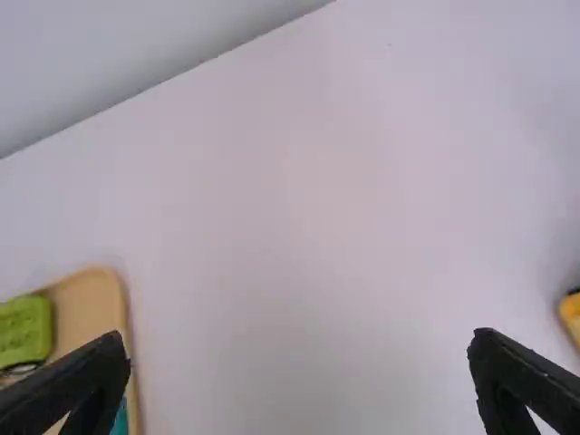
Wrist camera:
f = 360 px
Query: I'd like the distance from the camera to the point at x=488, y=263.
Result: Close to 9.8 in.
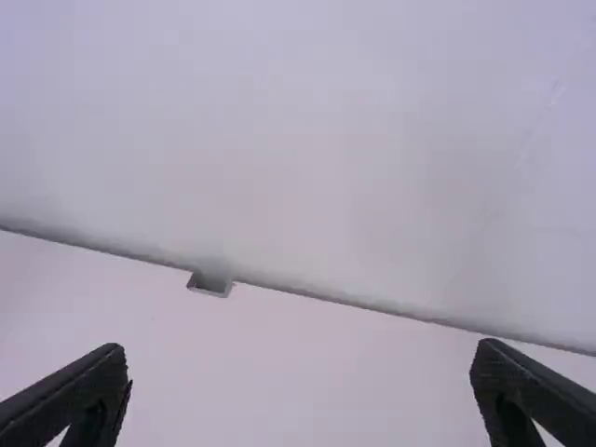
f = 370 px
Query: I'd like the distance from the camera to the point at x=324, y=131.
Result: Close to 14.2 in.
